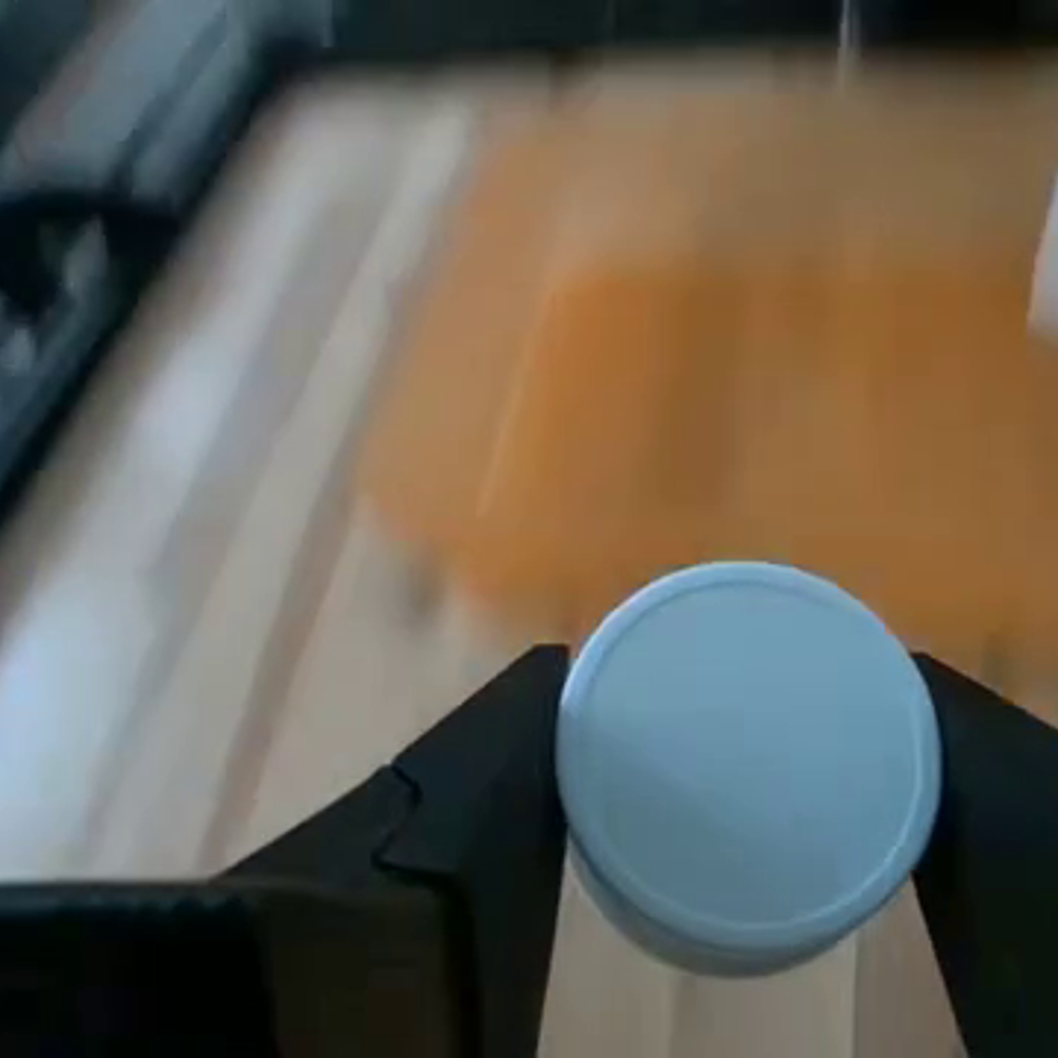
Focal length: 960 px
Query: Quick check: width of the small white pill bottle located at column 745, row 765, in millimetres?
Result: Just about 36 mm.
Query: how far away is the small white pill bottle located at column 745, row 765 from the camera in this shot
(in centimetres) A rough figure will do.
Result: 9 cm, roughly.
